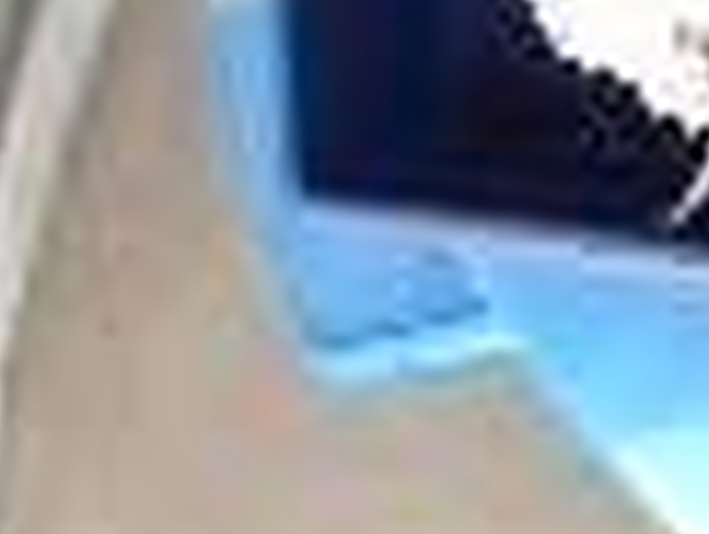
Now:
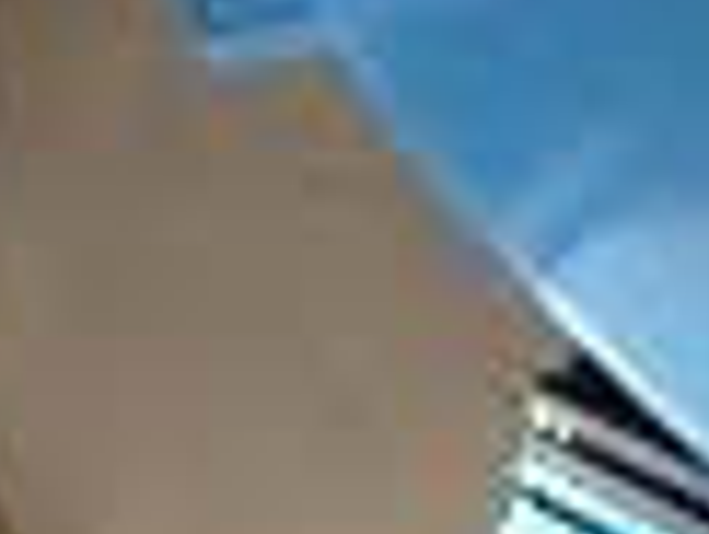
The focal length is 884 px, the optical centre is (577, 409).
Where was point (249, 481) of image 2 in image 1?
out of view
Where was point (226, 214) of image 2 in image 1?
[303, 493]
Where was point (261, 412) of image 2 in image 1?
out of view
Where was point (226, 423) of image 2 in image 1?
out of view
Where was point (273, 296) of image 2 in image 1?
out of view
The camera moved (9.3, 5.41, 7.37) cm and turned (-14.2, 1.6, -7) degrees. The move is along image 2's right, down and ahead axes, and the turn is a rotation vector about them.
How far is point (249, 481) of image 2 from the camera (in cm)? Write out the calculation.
Match in image 1: out of view, so can't triangulate
Depth by eye ≈ 206.6 cm
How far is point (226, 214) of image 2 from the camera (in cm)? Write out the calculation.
Match in image 1: (303, 493)
Lens distortion: too large to triangulate
Depth by eye ≈ 170.2 cm
